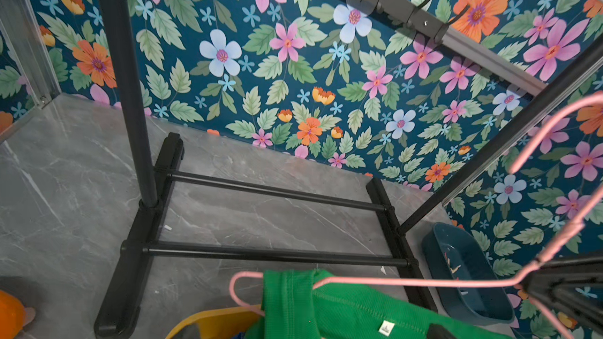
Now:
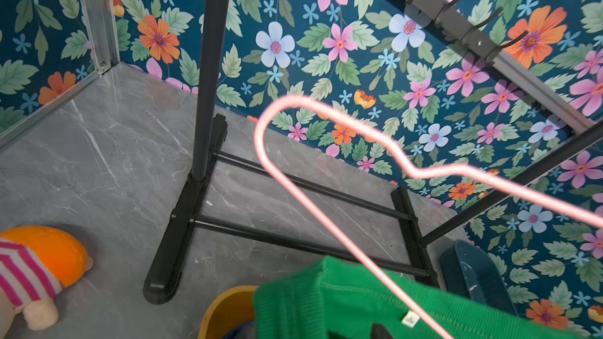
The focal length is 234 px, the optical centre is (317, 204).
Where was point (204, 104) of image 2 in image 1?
[135, 128]
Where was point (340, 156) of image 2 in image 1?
[310, 156]
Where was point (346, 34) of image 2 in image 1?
[292, 32]
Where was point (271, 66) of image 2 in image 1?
[221, 75]
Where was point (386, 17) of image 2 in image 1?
[329, 9]
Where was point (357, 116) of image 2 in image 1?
[320, 114]
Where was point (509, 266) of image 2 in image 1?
[492, 240]
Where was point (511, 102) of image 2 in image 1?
[469, 78]
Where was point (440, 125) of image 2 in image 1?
[404, 111]
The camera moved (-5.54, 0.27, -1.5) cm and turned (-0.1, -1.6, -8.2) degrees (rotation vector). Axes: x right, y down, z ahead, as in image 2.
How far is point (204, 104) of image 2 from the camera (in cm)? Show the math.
Match in image 1: (135, 128)
Lens distortion: small, but non-square pixels can throw off triangulation
Depth ~ 31.2 cm
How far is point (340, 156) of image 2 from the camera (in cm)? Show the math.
Match in image 1: (310, 156)
Lens distortion: small
Without the rotation = (310, 156) rotated by (0.1, 1.6, 8.2) degrees = (323, 156)
Shift in x = 323 - 340 = -17 px
Pixels from centre = 323 - 317 = 6 px
Depth = (focal length * move right - pixels from centre * move ahead) / shift = (234 * (-5.54) - 6 * (-1.5)) / (-17) = (-1296.36 - (-9)) / (-17) = -1287.36 / (-17) = 75.7 cm
